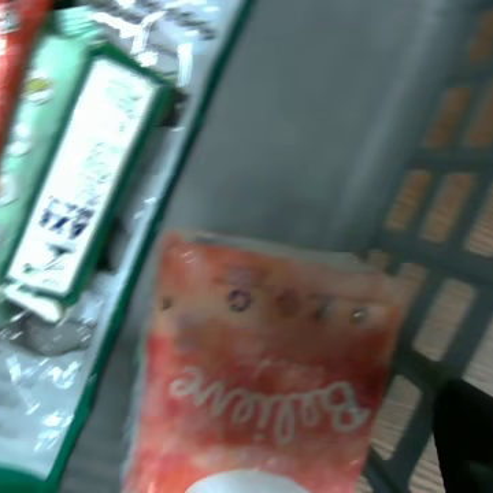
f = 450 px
The correct sideways move for the gripper to line up with the green-and-white pack at pixel (77, 178) is to the left.
best vertical move in the frame to get closer to the green-and-white pack at pixel (77, 178): up
